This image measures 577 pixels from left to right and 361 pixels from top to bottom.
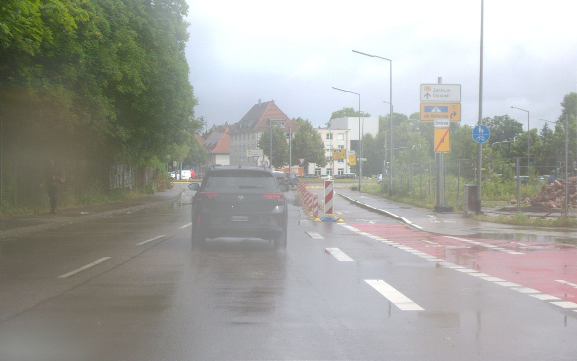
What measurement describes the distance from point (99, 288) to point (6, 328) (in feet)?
10.6

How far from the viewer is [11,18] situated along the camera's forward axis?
19384mm

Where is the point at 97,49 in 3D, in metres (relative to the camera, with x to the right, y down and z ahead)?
(-6.11, -4.09, 33.23)

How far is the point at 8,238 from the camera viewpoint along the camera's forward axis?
22581 millimetres

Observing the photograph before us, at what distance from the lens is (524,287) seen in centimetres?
1324

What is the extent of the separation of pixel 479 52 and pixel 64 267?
26.8m

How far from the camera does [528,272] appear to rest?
50.2ft

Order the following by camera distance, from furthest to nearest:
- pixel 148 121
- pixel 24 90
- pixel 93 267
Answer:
pixel 148 121 > pixel 24 90 > pixel 93 267

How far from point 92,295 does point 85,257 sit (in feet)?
16.3

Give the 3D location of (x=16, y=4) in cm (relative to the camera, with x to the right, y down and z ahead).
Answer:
(-503, -318, 1920)

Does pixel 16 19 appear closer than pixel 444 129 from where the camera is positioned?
Yes

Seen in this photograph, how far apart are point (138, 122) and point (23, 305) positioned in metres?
36.6

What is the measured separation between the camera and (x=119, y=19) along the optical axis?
3567 centimetres

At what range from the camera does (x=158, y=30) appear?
4771 centimetres

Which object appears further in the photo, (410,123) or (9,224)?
(410,123)

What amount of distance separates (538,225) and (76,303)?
20.9m

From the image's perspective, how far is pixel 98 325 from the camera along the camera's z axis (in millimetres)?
9746

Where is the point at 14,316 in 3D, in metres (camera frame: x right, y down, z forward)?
(-2.70, 1.38, 10.23)

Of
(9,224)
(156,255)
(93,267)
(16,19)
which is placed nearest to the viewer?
(93,267)

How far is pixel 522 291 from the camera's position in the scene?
42.3 feet

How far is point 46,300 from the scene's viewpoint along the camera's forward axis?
11540 mm

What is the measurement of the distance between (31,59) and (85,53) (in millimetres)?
1499

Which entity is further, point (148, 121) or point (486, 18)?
point (148, 121)
